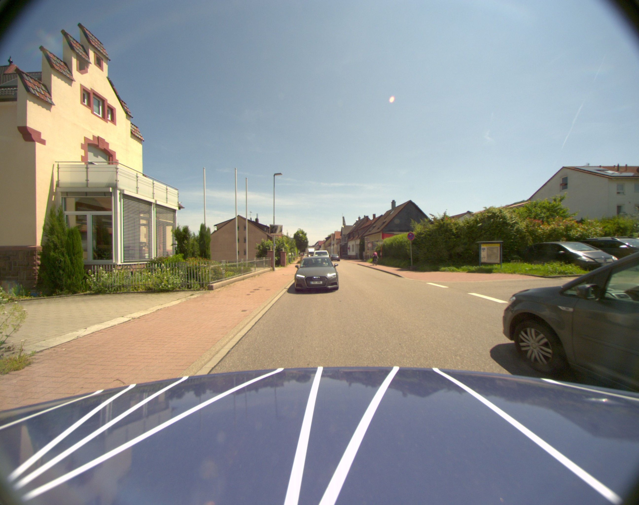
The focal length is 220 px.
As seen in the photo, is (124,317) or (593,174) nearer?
(124,317)

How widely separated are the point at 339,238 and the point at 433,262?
61040 millimetres

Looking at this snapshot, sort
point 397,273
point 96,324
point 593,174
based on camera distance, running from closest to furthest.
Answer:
point 96,324 < point 397,273 < point 593,174

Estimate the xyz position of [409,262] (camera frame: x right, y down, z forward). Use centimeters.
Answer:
(745, 63, 1894)

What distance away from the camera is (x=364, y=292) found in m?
9.20

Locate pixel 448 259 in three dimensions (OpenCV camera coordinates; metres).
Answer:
(9.11, 0.29, 16.00)

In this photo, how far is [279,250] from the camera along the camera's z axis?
1028 inches

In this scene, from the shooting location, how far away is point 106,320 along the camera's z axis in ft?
18.2

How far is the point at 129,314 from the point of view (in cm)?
609

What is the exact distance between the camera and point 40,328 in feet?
16.7

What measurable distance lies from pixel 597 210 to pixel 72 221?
53272 millimetres

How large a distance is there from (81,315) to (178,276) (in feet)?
10.4

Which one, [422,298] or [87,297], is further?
[87,297]

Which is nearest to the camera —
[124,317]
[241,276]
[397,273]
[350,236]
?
[124,317]

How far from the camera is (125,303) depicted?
24.9 ft

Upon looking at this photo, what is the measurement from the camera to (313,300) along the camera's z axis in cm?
787

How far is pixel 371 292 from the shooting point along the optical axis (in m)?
9.17

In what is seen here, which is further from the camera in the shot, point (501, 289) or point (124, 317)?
point (501, 289)

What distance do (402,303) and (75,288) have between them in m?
12.4

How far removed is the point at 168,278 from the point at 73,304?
2819 mm

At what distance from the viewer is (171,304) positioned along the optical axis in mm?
7193

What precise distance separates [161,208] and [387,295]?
13.0 meters

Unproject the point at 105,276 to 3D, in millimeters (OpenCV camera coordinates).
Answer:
(-8689, 867, 9052)
